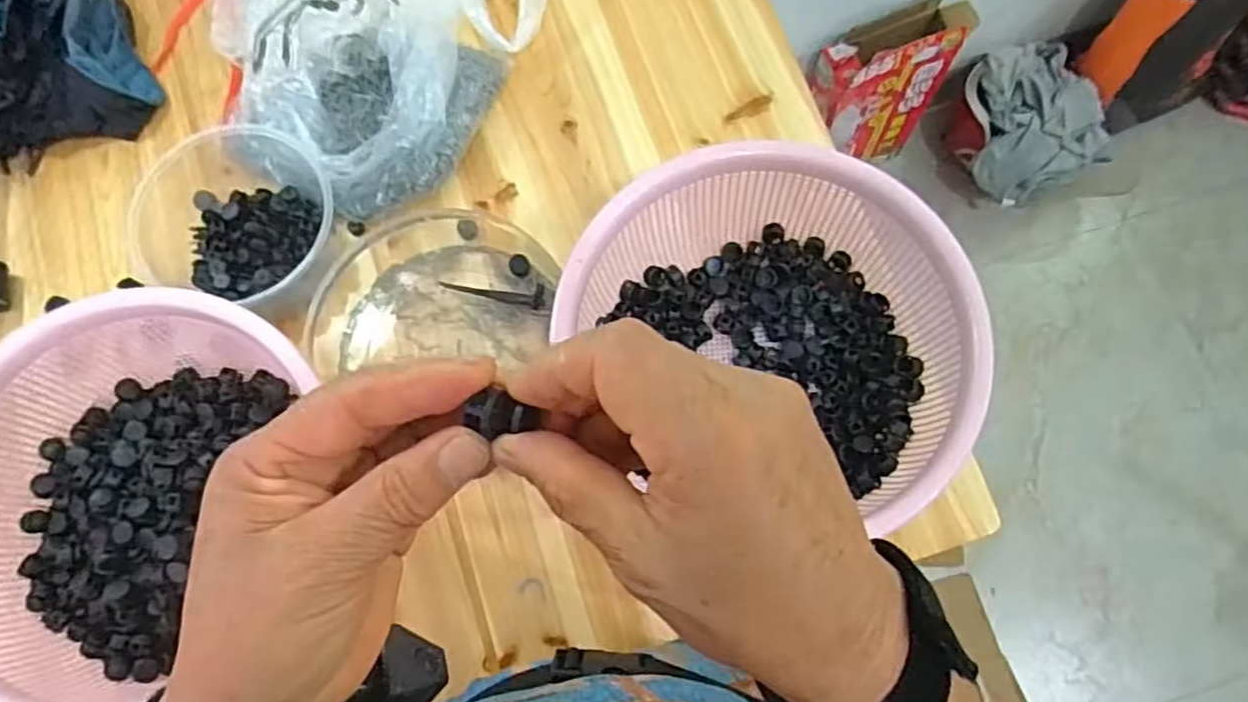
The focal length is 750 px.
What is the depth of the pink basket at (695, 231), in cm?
53.8
